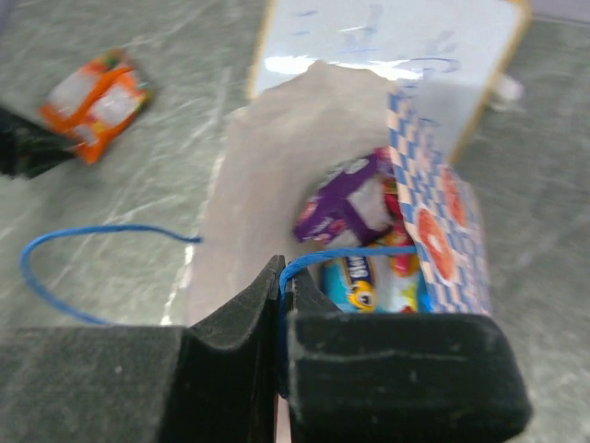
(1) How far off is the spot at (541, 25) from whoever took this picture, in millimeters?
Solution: 510 millimeters
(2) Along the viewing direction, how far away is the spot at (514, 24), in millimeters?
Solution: 389 millimeters
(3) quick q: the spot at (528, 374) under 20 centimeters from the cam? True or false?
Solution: false
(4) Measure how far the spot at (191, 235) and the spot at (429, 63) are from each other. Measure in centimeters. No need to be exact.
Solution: 39 centimeters
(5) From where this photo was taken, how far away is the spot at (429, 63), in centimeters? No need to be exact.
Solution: 43 centimeters
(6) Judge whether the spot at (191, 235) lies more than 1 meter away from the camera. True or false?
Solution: false
